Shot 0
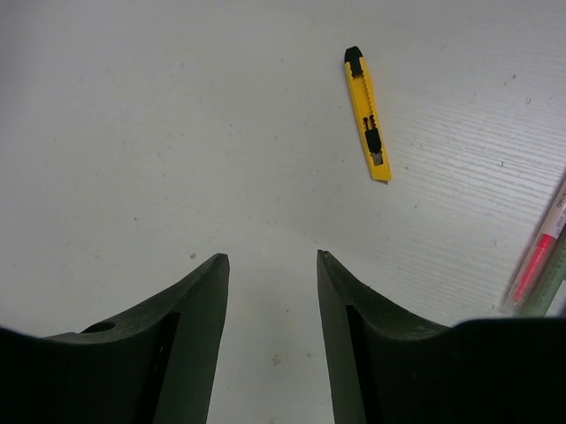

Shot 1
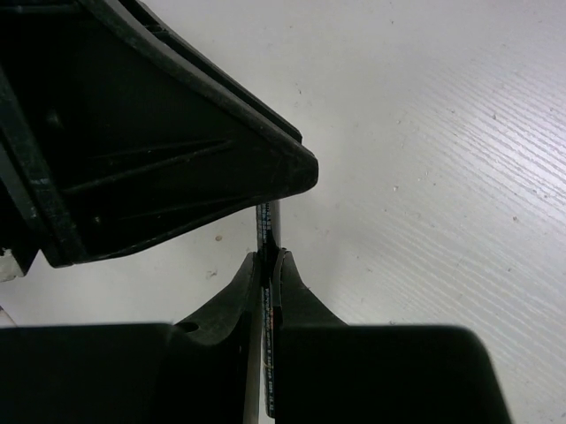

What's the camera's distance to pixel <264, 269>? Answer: approximately 12.3cm
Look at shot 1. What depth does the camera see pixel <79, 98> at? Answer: approximately 8.5cm
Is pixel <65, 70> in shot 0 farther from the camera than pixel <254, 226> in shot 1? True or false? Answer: true
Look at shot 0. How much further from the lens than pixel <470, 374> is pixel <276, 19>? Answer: approximately 25.3cm
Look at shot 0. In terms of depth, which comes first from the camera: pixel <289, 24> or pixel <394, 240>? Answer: pixel <394, 240>
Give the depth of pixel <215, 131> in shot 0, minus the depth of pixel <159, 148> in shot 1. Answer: 19.9cm
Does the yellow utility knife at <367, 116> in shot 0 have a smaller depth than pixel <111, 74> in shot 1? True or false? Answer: false
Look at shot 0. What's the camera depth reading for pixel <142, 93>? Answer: approximately 32.6cm
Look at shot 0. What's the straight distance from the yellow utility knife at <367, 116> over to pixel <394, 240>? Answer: approximately 9.2cm
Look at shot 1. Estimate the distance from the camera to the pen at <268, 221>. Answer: approximately 13.8cm
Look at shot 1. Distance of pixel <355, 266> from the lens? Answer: approximately 21.8cm
